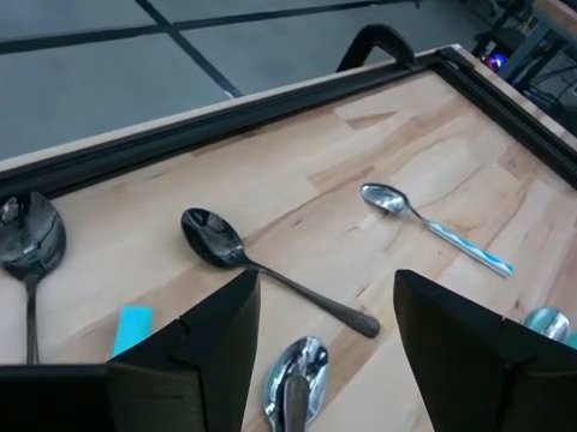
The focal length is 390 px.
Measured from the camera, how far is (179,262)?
0.902 ft

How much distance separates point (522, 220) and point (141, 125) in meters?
0.445

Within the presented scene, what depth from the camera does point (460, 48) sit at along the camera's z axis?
2.495ft

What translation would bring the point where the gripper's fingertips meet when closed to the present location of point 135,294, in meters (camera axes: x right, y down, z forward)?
(-0.109, 0.031, 0.141)

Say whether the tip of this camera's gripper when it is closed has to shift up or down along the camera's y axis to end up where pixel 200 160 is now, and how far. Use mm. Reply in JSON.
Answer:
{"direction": "up", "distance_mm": 69}

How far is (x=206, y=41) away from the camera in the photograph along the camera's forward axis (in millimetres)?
1961

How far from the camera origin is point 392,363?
28.9 cm

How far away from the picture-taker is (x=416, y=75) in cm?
61.1

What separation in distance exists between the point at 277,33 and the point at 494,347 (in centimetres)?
248.2

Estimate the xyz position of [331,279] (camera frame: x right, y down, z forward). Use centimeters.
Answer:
(3.5, 5.1, 31.5)

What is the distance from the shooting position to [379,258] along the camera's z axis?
348 mm

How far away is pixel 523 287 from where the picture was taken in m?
0.399

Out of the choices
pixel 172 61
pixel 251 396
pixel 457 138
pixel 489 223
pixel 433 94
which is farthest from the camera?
pixel 172 61

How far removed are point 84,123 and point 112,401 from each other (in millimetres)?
1547

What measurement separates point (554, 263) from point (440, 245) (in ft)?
0.552

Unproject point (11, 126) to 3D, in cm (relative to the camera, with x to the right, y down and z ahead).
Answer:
(-89.7, -29.0, 125.7)

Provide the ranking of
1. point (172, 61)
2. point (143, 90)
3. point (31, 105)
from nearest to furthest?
1. point (31, 105)
2. point (143, 90)
3. point (172, 61)

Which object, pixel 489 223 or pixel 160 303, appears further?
pixel 489 223

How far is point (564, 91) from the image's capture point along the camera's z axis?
259.5cm

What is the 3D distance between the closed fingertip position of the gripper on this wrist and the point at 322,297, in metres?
0.195

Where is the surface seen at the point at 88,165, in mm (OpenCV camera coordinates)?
(-143, -36, 278)

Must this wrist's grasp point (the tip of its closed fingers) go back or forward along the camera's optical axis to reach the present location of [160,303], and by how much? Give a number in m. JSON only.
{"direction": "forward", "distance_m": 0.144}

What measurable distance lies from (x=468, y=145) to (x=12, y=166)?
1.711 ft

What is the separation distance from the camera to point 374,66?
55.0cm

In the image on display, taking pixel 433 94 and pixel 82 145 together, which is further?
pixel 433 94

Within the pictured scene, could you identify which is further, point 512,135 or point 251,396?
point 512,135

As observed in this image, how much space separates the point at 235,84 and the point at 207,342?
1895 millimetres
